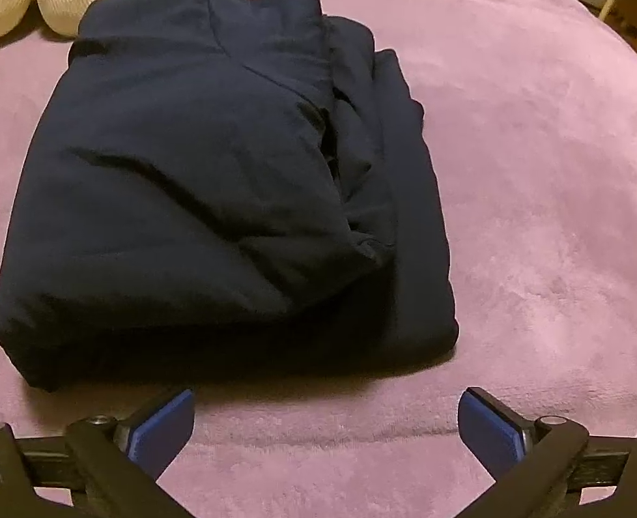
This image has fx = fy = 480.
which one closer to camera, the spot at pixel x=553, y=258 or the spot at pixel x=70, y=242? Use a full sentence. Of the spot at pixel x=553, y=258 and the spot at pixel x=70, y=242, the camera is closer to the spot at pixel x=70, y=242.
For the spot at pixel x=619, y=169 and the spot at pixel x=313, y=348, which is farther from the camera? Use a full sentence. Of the spot at pixel x=619, y=169 and the spot at pixel x=313, y=348, the more distant from the viewpoint is the spot at pixel x=619, y=169.
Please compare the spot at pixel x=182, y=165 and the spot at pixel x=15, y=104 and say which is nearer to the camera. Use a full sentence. Comparing the spot at pixel x=182, y=165 and the spot at pixel x=15, y=104, the smaller distance from the camera belongs to the spot at pixel x=182, y=165.
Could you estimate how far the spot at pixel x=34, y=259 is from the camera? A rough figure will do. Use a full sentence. From the viewpoint of this photo, the spot at pixel x=34, y=259 is 0.21 meters away.
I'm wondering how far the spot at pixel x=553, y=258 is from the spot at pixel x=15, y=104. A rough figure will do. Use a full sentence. The direct distance between the spot at pixel x=15, y=104 and the spot at pixel x=553, y=258 works out to 0.58 meters.
